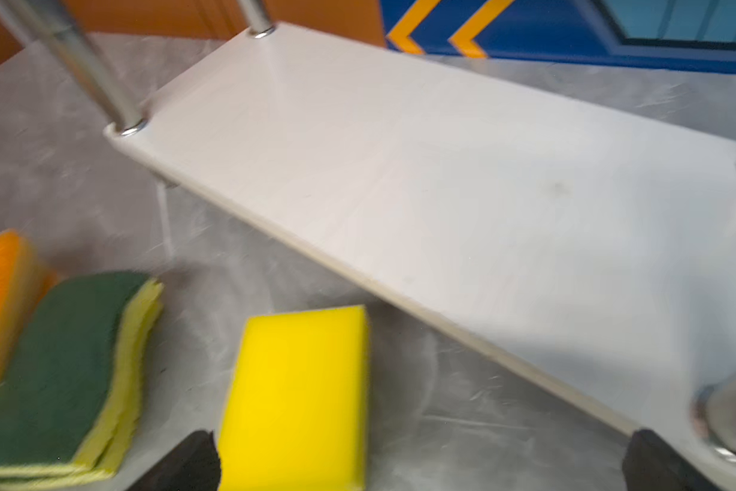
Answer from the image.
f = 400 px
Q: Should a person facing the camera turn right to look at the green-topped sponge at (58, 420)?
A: Yes
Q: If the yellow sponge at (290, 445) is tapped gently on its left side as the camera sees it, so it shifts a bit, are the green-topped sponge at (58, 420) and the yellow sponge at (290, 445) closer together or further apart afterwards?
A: Further apart
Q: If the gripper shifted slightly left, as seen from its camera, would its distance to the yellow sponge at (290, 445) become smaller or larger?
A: Smaller
